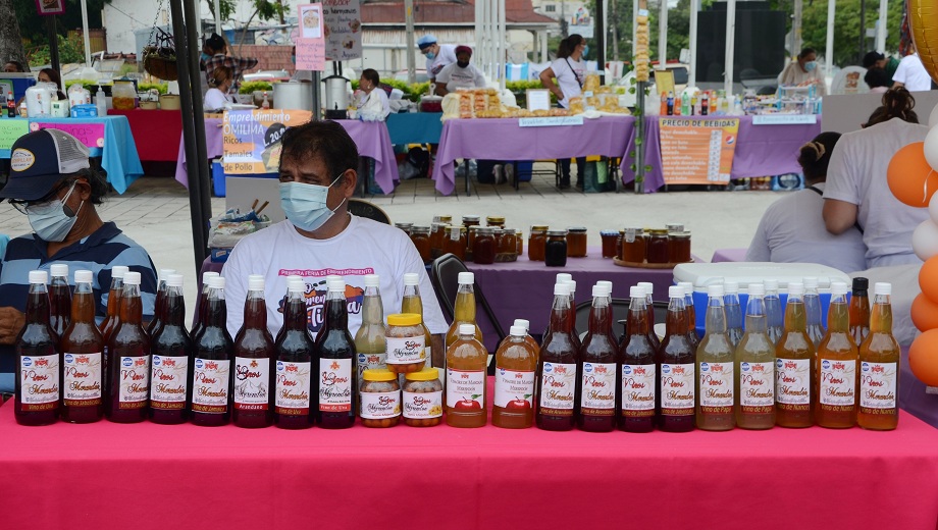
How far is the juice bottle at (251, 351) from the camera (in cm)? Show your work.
Opposite edges: (254, 274), (252, 427)
Physical size ≈ 33.2 cm
Size in pixels = √((254 - 252)² + (427 - 274)²) = 153 px
Focal length ≈ 1000 px
Depth = focal length · physical size / size in pixels = 1000 · 33.2 / 153 = 217.0 cm
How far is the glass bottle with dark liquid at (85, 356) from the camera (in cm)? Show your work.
Opposite edges: (82, 269), (82, 423)
Physical size ≈ 34.0 cm
Size in pixels = 423 - 269 = 154 px
Depth = focal length · physical size / size in pixels = 1000 · 34.0 / 154 = 220.8 cm
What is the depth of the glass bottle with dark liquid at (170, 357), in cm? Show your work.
Opposite edges: (175, 274), (168, 423)
Physical size ≈ 32.8 cm
Size in pixels = √((175 - 168)² + (423 - 274)²) = 149 px
Depth = focal length · physical size / size in pixels = 1000 · 32.8 / 149 = 220.1 cm
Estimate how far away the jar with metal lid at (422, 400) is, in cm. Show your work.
Opposite edges: (424, 367), (424, 426)
Physical size ≈ 13.1 cm
Size in pixels = 426 - 367 = 59 px
Depth = focal length · physical size / size in pixels = 1000 · 13.1 / 59 = 222.0 cm
